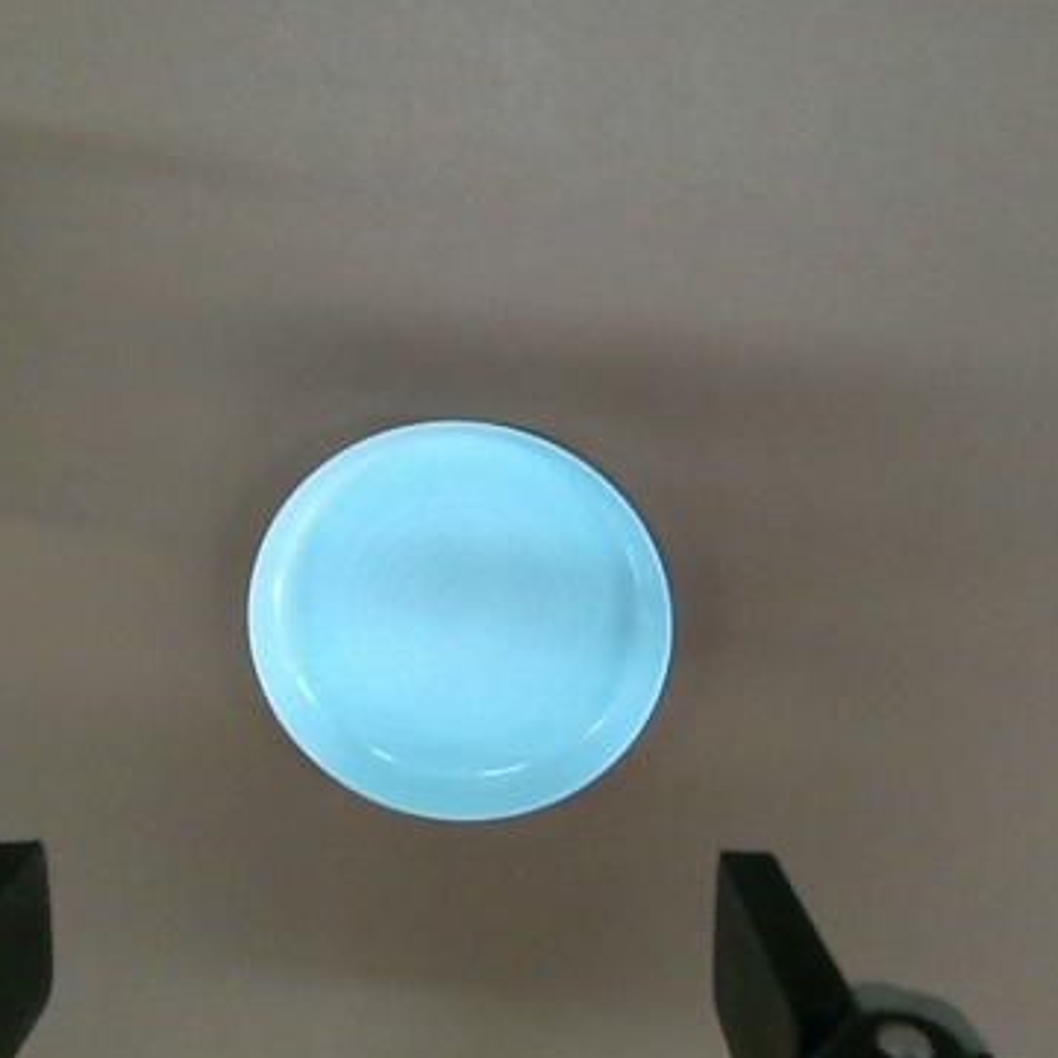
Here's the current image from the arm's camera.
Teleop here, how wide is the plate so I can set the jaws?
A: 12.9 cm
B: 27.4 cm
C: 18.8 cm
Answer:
C
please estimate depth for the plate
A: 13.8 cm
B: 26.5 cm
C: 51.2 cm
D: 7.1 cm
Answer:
C
